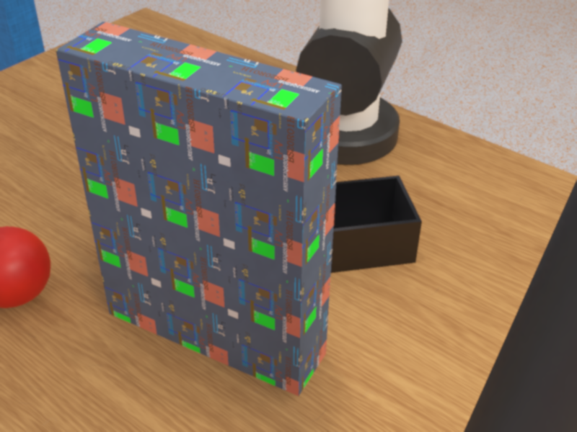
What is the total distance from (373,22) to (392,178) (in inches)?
7.21

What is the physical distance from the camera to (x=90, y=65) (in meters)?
0.573

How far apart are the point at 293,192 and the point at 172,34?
2.551ft

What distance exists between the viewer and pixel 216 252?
2.061 feet

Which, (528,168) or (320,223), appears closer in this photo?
(320,223)

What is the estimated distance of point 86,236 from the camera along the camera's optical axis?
858 millimetres

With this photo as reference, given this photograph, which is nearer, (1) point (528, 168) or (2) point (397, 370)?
(2) point (397, 370)

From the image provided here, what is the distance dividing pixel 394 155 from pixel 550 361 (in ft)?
2.245

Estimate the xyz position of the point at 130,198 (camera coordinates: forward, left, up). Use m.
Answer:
(0.642, 0.132, 0.015)

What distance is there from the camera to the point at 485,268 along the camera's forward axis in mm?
821

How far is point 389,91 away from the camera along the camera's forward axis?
2532mm

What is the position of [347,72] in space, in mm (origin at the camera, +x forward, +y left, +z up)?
(892, -68, 167)

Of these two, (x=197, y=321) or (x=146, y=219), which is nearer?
(x=146, y=219)

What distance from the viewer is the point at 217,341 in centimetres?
70.2

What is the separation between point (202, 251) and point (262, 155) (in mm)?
131

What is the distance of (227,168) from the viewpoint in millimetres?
566

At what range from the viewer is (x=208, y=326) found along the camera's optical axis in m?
0.694
